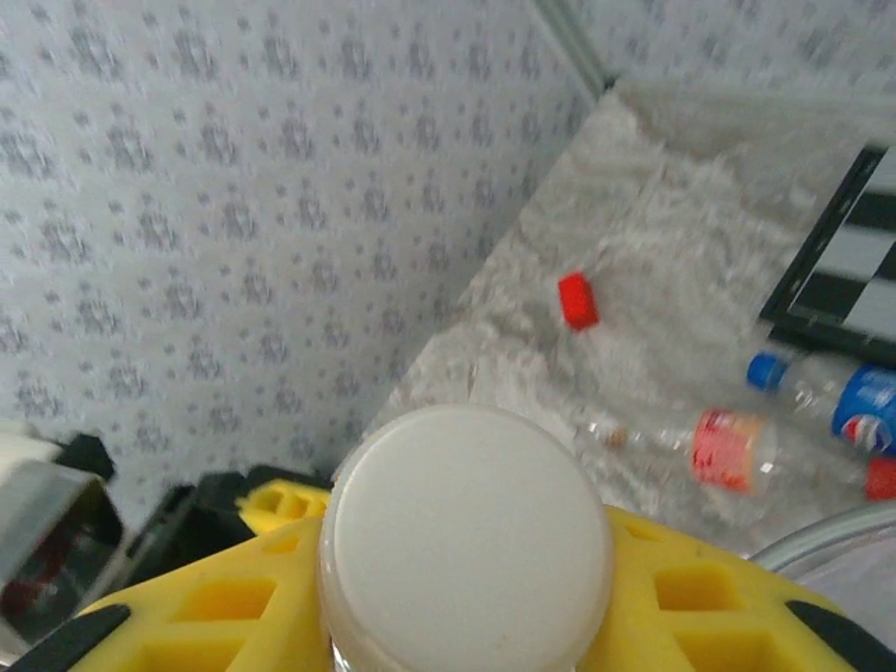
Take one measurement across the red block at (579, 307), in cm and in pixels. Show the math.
Physical span ≈ 6.3 cm
Edge pixels: (570, 275), (585, 327)
Span in pixels = √((585 − 570)² + (327 − 275)²) = 54 px
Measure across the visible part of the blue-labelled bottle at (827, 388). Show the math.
Physical span ≈ 5.5 cm
Edge pixels: (817, 430), (835, 358)
Span in pixels = √((835 − 817)² + (430 − 358)²) = 74 px
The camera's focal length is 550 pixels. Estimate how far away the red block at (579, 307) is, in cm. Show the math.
Distance = focal length × physical span ÷ span in pixels = 550 × 6.3 ÷ 54 = 64.2 cm
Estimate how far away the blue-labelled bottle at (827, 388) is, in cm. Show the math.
Distance = focal length × physical span ÷ span in pixels = 550 × 5.5 ÷ 74 = 40.9 cm
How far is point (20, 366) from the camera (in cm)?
57.6
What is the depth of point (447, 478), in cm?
7.4
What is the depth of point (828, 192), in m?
0.508
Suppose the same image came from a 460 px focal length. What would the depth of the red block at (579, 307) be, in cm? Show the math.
Distance = focal length × physical span ÷ span in pixels = 460 × 6.3 ÷ 54 = 53.7 cm
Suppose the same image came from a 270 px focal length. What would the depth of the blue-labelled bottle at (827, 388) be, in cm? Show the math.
Distance = focal length × physical span ÷ span in pixels = 270 × 5.5 ÷ 74 = 20.1 cm
